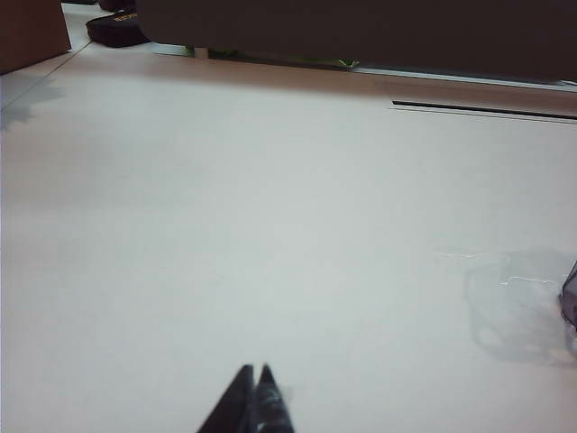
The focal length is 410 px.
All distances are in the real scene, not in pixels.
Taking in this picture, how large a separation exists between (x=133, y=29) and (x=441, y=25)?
53.3cm

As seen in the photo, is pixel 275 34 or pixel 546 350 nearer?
pixel 546 350

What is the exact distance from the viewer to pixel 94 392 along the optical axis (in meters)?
0.244

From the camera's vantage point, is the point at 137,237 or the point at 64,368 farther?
the point at 137,237

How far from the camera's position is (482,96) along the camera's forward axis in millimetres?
708

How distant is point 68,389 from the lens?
245 mm

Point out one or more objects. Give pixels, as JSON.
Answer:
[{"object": "mug", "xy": [570, 302]}]

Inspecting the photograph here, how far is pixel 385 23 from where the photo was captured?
688 mm

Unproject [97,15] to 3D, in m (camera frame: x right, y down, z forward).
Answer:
(-0.430, -0.438, 0.892)

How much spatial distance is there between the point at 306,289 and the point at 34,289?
200 mm

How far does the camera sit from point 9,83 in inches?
22.86

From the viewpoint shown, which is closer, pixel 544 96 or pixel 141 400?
pixel 141 400

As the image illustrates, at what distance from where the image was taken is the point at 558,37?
702mm

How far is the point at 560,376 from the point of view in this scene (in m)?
0.282

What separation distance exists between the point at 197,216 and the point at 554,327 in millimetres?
310

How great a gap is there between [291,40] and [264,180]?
37.6cm

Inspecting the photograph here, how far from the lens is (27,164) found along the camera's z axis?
1.399 ft

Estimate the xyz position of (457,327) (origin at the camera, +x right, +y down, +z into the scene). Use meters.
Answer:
(0.121, 0.082, 0.308)
